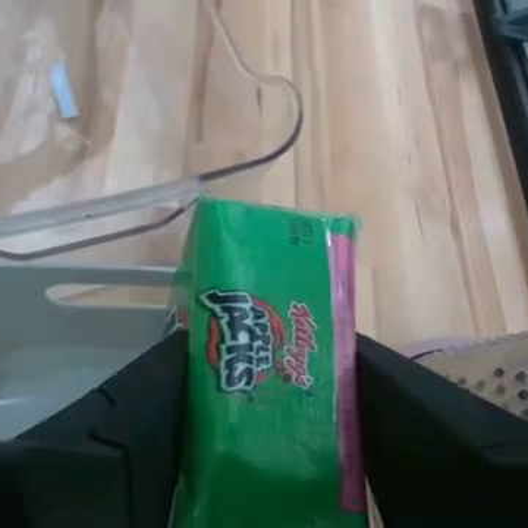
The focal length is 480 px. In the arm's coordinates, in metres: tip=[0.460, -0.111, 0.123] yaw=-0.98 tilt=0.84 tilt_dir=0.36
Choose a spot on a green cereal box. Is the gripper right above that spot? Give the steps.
Green cereal box: at (266, 382)
Going straight down, the gripper lands at: (277, 348)
Error right in the picture ≈ -0.009 m
Error up in the picture ≈ -0.013 m
Picture right, in the arm's axes = (cos(yaw), sin(yaw)) = (cos(-0.98), sin(-0.98)) = (0.557, -0.830)
Picture up, in the arm's axes = (-sin(yaw), cos(yaw)) = (0.830, 0.557)
Move = error right × picture right + error up × picture up = -0.009 × (0.557, -0.830) + (-0.013) × (0.830, 0.557) = (-0.016, 0.000) m
Target = tip + move = (0.460, -0.111) + (-0.016, 0.000) = (0.444, -0.111) m
Distance to move = √((-0.016)² + 0.000²) = 0.016 m
Lined up (within 0.02 m)? 0.016 < 0.02, so yes
